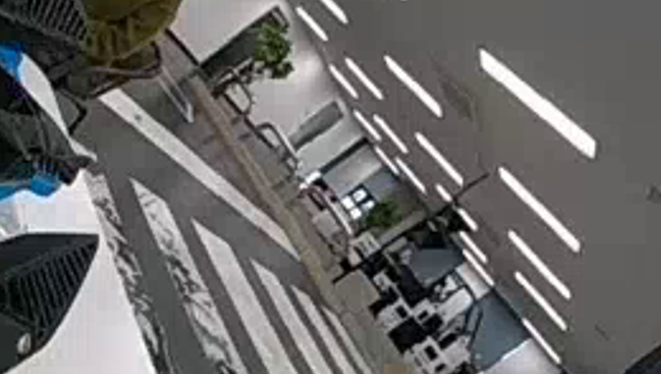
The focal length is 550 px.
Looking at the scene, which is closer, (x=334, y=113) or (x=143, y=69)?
(x=143, y=69)

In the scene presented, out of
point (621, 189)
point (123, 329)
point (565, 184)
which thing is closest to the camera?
point (123, 329)

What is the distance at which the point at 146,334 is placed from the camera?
2.280 meters

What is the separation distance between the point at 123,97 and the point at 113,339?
14.218 feet

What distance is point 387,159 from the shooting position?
804.1 centimetres

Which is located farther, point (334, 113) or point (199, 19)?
point (334, 113)

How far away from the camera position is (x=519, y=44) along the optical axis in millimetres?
4190

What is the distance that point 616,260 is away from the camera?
5713mm

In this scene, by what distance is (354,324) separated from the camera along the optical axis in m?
7.140

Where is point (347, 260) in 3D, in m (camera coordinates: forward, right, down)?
(7.648, 0.200, 0.985)

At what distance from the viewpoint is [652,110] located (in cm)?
339.1

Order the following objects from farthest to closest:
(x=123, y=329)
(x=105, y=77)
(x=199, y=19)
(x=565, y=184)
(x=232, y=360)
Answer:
(x=199, y=19) > (x=565, y=184) > (x=232, y=360) > (x=105, y=77) > (x=123, y=329)

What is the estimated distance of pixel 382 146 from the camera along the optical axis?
802.2 cm

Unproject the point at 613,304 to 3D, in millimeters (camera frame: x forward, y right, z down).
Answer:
(6707, 3193, 1310)

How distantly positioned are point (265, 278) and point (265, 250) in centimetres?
77.2

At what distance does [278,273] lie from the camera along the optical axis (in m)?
5.386

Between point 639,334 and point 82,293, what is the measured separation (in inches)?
290.57

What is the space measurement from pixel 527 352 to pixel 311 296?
5.142 metres

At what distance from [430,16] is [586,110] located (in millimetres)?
1757

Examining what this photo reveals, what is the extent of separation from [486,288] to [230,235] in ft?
19.809

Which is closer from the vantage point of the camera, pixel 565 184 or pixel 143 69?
pixel 143 69

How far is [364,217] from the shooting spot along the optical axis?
25.992 feet

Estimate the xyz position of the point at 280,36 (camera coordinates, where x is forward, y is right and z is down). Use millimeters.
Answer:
(7021, -652, -1953)
